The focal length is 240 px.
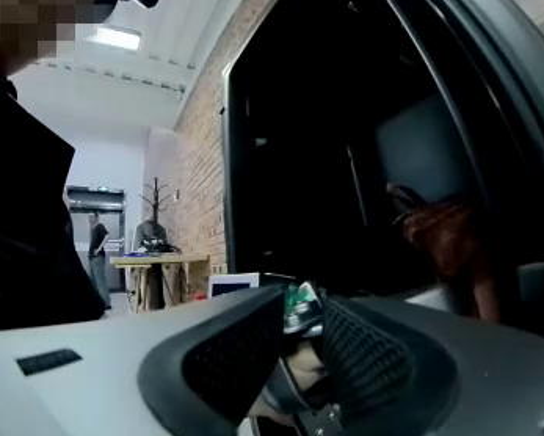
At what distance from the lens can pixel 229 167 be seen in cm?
37.4

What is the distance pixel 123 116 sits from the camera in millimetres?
2490

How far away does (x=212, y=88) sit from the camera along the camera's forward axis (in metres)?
1.63

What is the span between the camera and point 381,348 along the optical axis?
70mm

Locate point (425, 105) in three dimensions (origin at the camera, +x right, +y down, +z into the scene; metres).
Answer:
(0.300, -0.211, 0.368)

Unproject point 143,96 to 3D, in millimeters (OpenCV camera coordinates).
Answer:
(-1638, -1426, 2532)

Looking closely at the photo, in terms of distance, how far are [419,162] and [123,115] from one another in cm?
316.3

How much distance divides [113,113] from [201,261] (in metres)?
2.18

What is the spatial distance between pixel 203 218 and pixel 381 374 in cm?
170.9

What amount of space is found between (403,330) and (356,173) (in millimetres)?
494

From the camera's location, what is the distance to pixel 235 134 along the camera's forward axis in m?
0.39

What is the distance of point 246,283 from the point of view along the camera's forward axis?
184 millimetres

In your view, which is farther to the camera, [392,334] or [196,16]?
[196,16]

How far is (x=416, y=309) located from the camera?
80 mm

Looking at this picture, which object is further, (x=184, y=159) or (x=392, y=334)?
(x=184, y=159)

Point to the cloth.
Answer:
(438, 229)

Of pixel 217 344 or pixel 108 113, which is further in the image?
pixel 108 113

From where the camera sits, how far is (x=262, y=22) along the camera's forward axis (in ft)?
0.97
